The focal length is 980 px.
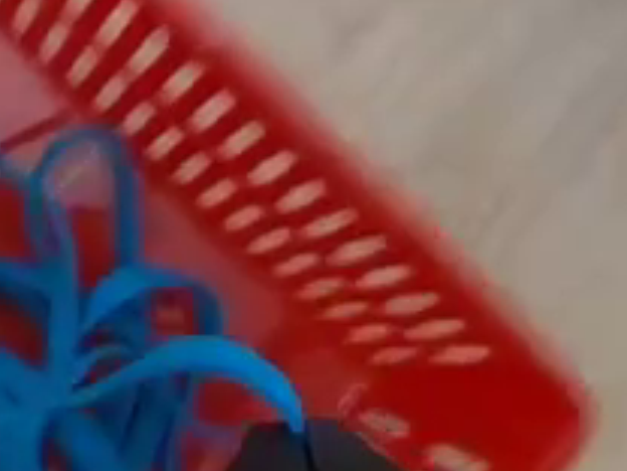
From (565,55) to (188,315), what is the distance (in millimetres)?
107

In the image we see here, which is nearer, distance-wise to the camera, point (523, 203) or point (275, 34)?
point (275, 34)

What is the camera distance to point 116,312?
0.19 m

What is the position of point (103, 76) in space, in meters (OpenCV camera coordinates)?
(-0.039, -0.029, 0.179)

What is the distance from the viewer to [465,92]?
22.7cm

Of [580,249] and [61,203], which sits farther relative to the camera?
[580,249]

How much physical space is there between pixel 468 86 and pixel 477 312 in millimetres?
78

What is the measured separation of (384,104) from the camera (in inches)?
8.67

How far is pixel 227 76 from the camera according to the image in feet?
0.49

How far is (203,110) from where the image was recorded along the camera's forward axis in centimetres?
16.6

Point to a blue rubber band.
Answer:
(134,397)

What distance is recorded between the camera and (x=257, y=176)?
0.17 m

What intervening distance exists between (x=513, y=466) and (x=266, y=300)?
6.3 centimetres

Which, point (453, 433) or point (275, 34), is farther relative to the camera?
point (275, 34)

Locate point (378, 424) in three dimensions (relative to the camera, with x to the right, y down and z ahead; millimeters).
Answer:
(13, 40, 205)

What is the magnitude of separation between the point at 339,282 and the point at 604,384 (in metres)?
0.09

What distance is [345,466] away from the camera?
0.297ft

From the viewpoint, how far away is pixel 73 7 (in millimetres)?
163
